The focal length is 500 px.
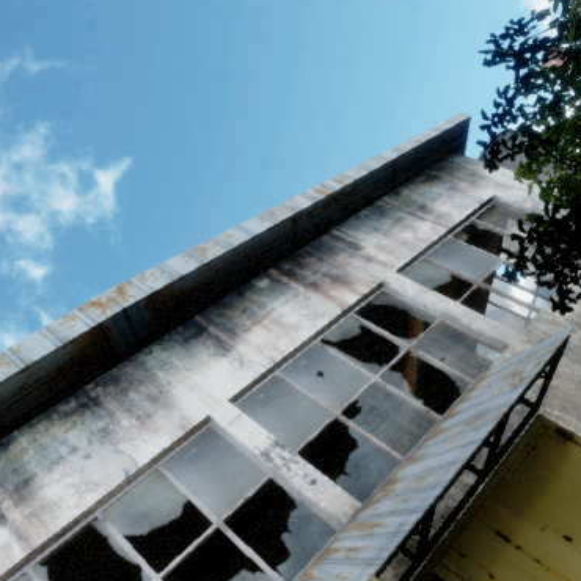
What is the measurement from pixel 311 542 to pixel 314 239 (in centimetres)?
1285

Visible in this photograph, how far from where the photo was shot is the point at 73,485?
658 centimetres

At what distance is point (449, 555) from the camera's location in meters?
5.24

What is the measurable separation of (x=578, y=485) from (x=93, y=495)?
6.21 m

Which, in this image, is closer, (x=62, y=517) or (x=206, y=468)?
(x=62, y=517)

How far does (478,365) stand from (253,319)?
240 inches

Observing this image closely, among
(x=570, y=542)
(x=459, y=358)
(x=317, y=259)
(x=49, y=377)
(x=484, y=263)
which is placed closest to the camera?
(x=570, y=542)

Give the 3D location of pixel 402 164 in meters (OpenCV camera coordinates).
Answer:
(2.63, -2.81, 11.86)

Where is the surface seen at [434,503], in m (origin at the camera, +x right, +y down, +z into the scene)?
(1.33, 1.97, 4.29)

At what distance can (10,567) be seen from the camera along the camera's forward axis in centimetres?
580

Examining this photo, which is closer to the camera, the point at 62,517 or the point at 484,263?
the point at 62,517

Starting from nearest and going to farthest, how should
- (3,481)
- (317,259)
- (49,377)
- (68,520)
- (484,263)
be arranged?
1. (68,520)
2. (3,481)
3. (49,377)
4. (317,259)
5. (484,263)

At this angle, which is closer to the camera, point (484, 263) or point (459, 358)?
point (459, 358)

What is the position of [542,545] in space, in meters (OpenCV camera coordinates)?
(2.94, 2.96, 5.18)

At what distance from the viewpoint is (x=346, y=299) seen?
9.05 m

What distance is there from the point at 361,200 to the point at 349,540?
26.0 ft

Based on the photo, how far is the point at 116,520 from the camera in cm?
987

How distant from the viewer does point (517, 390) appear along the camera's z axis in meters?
5.19

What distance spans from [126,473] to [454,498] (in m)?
4.30

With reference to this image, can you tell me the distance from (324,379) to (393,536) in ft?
30.6

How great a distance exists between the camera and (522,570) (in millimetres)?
4995

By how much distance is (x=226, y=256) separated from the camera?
365 inches

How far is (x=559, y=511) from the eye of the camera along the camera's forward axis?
548cm
